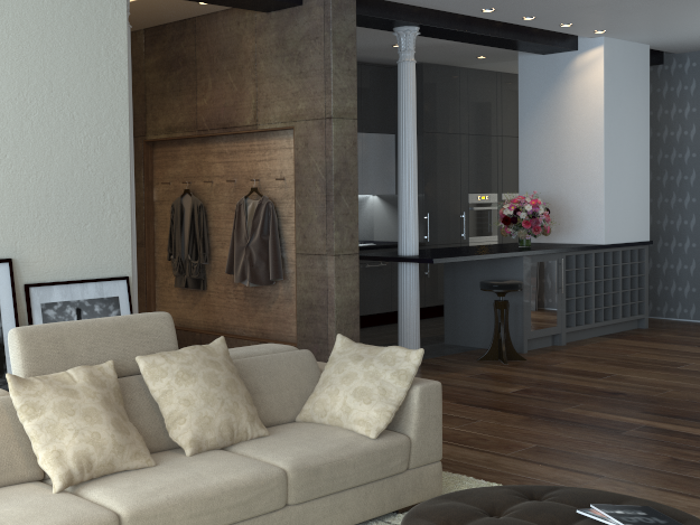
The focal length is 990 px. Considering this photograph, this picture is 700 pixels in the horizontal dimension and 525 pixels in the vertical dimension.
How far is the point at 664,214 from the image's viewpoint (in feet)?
38.2

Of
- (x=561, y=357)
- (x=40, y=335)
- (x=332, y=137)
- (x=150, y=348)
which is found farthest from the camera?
(x=561, y=357)

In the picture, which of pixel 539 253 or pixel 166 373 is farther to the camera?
pixel 539 253

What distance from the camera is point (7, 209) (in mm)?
5392

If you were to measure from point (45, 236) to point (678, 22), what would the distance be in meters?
6.39

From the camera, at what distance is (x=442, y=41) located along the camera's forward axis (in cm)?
1007

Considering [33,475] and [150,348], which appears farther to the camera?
[150,348]

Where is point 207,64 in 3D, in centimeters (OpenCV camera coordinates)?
(-119, -166, 819)

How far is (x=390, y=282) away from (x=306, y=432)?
6.81 meters

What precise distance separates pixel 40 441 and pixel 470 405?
389 cm

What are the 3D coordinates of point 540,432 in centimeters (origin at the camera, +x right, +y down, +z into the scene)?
(115, 103, 620)

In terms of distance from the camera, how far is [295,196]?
757cm

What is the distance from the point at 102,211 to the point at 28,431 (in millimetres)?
2406

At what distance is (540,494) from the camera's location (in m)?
3.76

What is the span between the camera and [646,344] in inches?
386

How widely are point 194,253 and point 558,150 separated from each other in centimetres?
412

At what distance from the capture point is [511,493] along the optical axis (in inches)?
147

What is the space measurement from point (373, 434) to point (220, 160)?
14.4 ft

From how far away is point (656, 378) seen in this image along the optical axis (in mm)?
7998

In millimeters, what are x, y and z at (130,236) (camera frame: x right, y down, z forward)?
(-1345, -157, 6001)

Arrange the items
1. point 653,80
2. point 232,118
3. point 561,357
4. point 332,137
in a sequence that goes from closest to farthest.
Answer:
point 332,137
point 232,118
point 561,357
point 653,80

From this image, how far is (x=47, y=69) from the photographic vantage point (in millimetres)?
5538

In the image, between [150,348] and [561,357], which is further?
[561,357]
